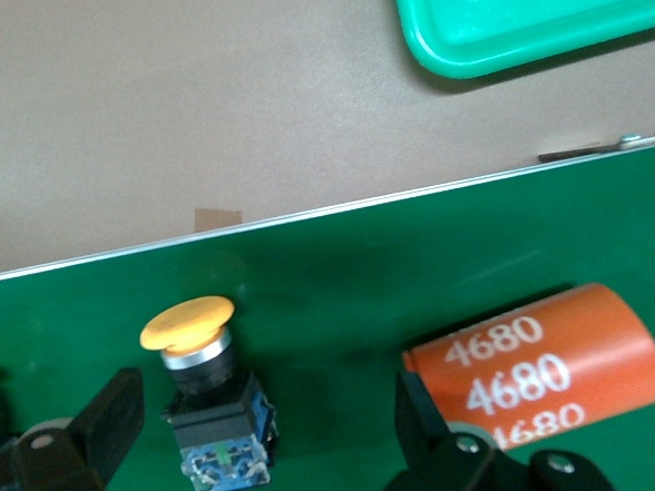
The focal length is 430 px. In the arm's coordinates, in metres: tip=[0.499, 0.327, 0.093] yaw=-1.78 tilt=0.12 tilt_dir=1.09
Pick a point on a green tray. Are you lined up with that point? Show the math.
Green tray: pixel (478, 15)
Where the gripper would land: (284, 353)
Gap right in the picture: about 0.099 m
Gap up in the picture: about 0.167 m
Picture right, in the arm's axes = (cos(yaw), sin(yaw)) = (cos(-1.78), sin(-1.78)) = (-0.208, -0.978)
Picture up, in the arm's axes = (-sin(yaw), cos(yaw)) = (0.978, -0.208)
Move = gap right * picture right + gap up * picture up = 0.099 * (-0.208, -0.978) + 0.167 * (0.978, -0.208) = (0.143, -0.132) m
Goal = tip + move = (0.499, 0.327) + (0.143, -0.132) = (0.642, 0.195) m
Length of the move = sqrt(0.143^2 + (-0.132)^2) = 0.195 m
Lined up (within 0.02 m)? 0.195 >= 0.02, so no
